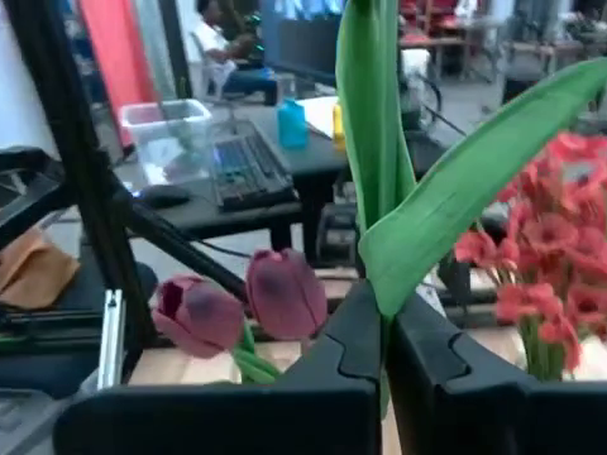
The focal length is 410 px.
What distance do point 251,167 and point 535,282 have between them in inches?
31.20

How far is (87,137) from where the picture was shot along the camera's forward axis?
46.9cm

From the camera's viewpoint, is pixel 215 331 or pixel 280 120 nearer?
pixel 215 331

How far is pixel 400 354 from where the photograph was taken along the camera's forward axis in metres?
0.080

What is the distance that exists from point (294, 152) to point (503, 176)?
2.843 ft

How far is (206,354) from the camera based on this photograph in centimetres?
18.0

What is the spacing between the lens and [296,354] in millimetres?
580

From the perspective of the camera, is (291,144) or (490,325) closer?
(490,325)

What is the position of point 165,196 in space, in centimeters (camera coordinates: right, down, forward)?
(-29.0, -6.6, 89.3)

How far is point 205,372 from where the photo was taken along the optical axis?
568 millimetres

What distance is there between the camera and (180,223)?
829 millimetres

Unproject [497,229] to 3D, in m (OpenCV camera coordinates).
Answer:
(0.182, 0.002, 0.366)

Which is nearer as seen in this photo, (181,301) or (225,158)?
(181,301)

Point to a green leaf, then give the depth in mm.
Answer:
(474, 164), 87 mm

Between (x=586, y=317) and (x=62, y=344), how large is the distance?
2.151 feet

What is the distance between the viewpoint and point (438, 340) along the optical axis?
0.224 ft

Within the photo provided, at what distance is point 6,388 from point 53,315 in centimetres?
51.3

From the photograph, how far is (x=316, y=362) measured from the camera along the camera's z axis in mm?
63
